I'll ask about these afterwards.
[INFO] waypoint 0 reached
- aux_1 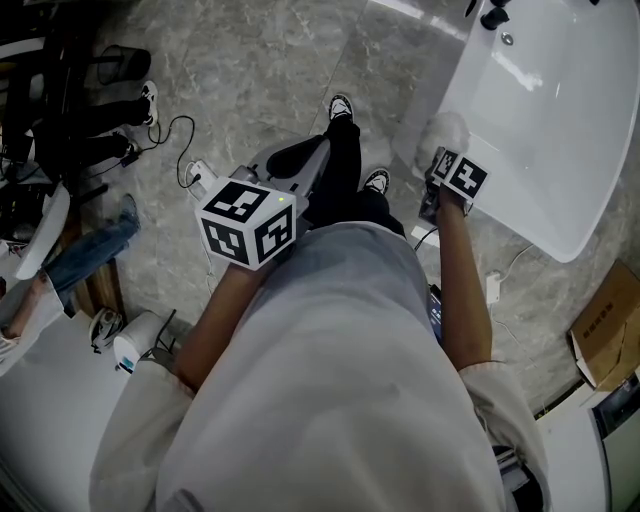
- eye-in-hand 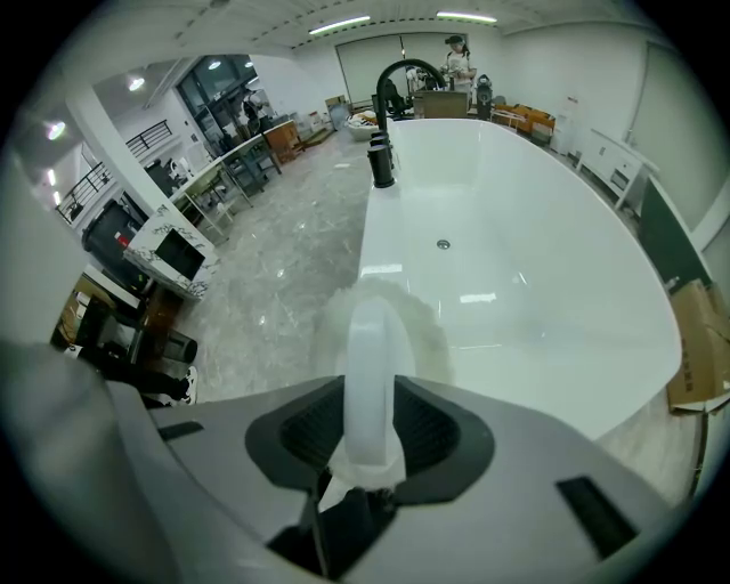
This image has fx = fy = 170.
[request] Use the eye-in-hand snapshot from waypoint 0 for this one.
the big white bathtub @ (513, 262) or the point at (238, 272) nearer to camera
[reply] big white bathtub @ (513, 262)
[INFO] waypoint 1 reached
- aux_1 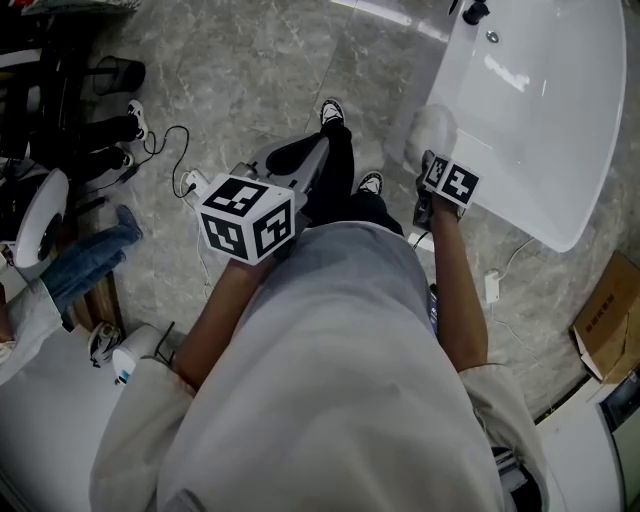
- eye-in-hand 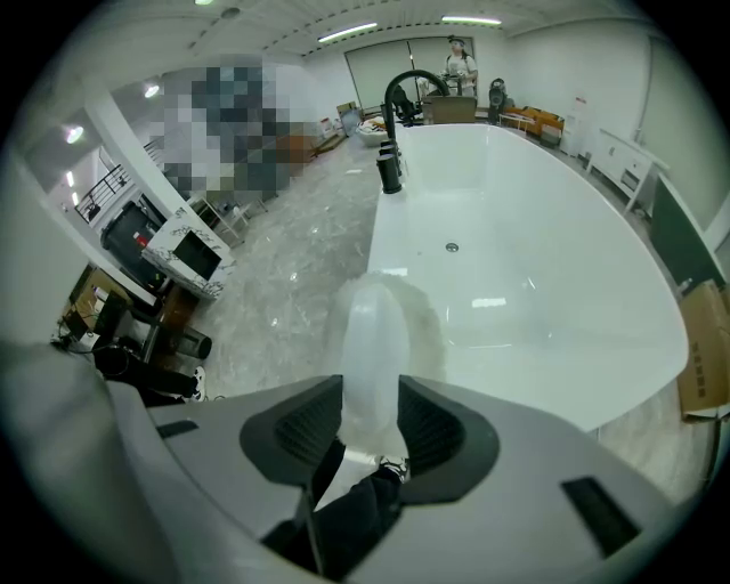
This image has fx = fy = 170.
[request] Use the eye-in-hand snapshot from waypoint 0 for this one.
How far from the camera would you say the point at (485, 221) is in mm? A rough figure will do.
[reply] 813
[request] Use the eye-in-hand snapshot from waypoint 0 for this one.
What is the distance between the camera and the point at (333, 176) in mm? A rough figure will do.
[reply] 1785
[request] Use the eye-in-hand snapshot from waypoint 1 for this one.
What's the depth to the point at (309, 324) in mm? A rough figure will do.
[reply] 920
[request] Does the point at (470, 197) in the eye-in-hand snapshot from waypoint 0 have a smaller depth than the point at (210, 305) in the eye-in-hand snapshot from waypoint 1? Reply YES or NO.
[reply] YES
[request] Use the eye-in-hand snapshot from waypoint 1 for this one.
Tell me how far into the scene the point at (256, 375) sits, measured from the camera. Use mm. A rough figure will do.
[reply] 833
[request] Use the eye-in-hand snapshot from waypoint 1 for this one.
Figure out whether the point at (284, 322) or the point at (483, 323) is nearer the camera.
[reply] point at (483, 323)
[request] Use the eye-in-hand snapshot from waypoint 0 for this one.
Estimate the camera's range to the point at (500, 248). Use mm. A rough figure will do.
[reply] 712
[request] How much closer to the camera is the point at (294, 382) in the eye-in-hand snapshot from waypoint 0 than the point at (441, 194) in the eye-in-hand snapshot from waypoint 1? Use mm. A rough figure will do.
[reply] 331
